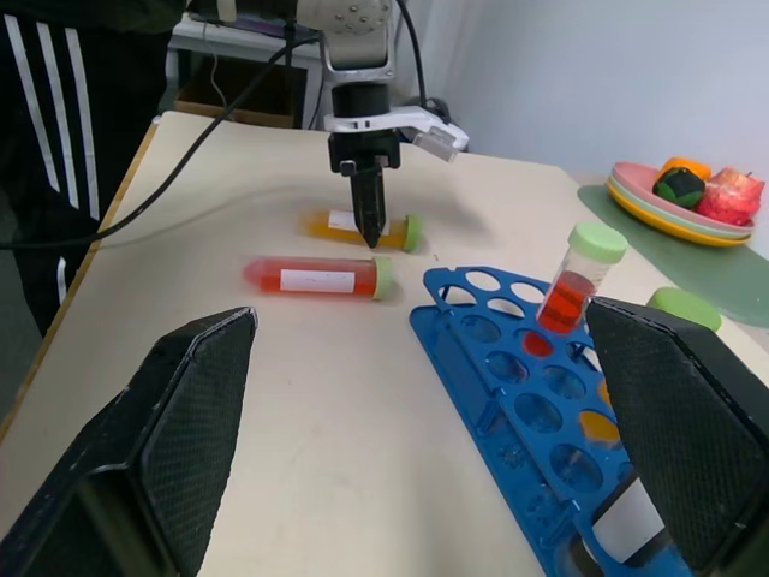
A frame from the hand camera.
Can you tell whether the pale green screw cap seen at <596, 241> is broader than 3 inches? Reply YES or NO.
NO

